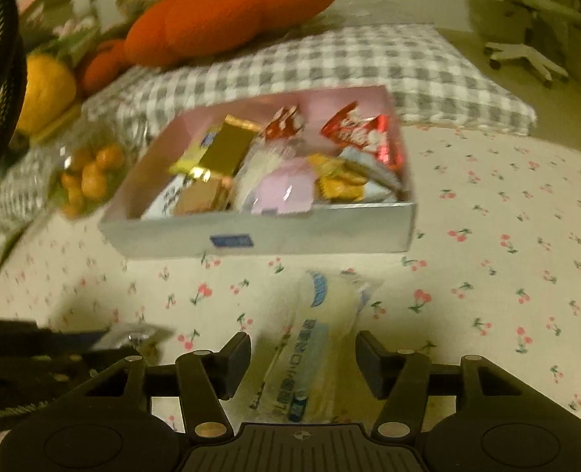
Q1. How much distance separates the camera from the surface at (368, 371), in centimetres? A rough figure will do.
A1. 10 centimetres

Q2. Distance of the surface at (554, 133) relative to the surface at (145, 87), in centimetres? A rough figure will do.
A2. 133 centimetres

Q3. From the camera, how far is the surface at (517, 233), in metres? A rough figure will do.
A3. 0.20 metres

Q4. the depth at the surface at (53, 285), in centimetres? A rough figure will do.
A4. 27 centimetres

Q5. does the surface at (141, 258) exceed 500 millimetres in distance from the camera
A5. No

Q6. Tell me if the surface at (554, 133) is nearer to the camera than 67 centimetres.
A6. No

